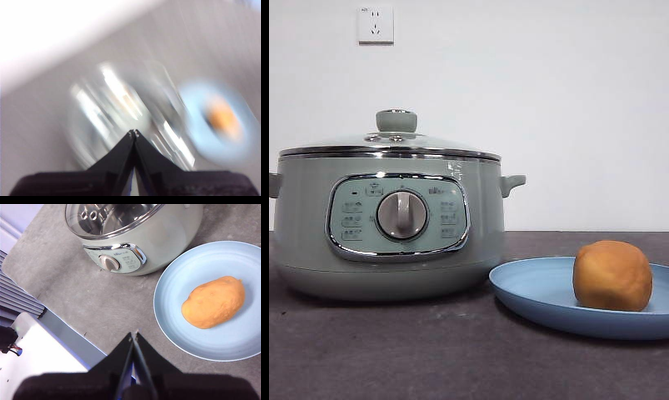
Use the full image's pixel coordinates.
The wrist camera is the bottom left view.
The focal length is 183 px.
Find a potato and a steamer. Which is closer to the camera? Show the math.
Potato: pixel (214, 302), depth: about 25.2 cm
Steamer: pixel (163, 237), depth: about 29.4 cm
Compare the depths: 25.2 < 29.4
Closer to the camera: potato
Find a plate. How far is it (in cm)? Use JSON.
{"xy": [171, 294], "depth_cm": 34.0}
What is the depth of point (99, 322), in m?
0.40
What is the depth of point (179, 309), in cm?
32.4
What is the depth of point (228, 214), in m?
0.36
